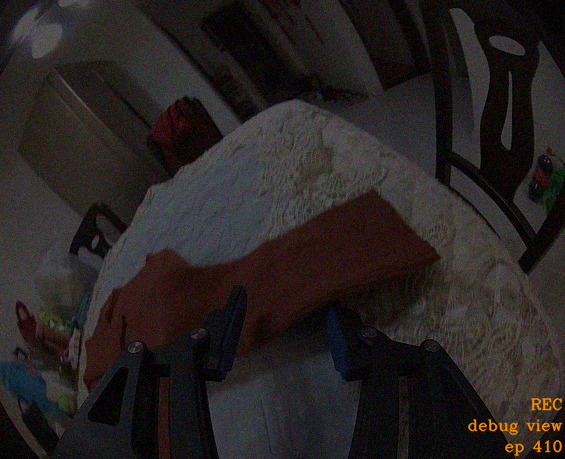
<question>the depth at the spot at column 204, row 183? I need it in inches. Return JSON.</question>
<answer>{"estimate_in": 13.3}</answer>
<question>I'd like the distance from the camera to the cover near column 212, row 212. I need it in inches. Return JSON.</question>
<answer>{"estimate_in": 10.2}</answer>
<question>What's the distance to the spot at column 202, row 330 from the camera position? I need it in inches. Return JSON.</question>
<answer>{"estimate_in": 3.1}</answer>
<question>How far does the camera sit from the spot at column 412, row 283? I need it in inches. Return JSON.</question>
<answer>{"estimate_in": 4.0}</answer>
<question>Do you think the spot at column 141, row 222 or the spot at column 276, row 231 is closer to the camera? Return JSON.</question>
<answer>{"estimate": "spot at column 276, row 231"}</answer>
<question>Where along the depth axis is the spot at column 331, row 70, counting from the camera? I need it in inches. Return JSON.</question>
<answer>{"estimate_in": 76.6}</answer>
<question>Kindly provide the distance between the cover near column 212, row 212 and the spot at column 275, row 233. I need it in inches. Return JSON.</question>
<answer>{"estimate_in": 4.7}</answer>
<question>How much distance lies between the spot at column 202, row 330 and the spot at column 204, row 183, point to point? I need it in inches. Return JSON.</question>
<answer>{"estimate_in": 12.0}</answer>
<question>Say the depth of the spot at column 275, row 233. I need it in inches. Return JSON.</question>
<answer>{"estimate_in": 6.9}</answer>
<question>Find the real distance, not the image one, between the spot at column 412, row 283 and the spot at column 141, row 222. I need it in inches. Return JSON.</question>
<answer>{"estimate_in": 21.5}</answer>
